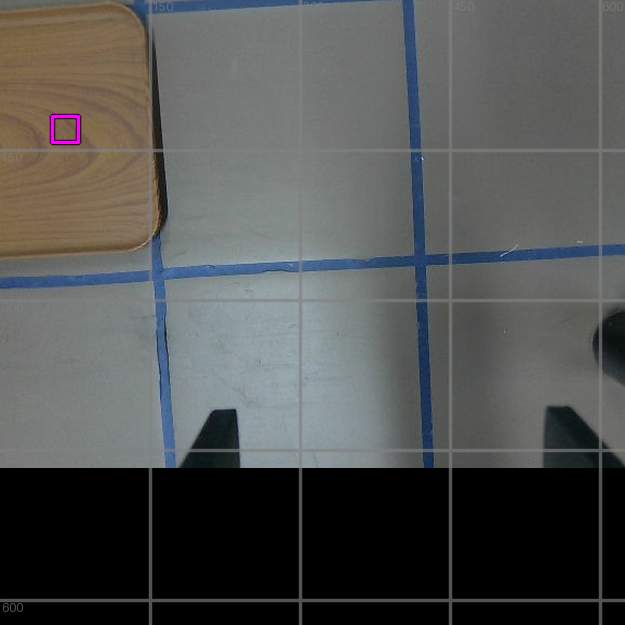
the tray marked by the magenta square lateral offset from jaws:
26.9 centimetres left
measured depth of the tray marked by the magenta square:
45.2 centimetres
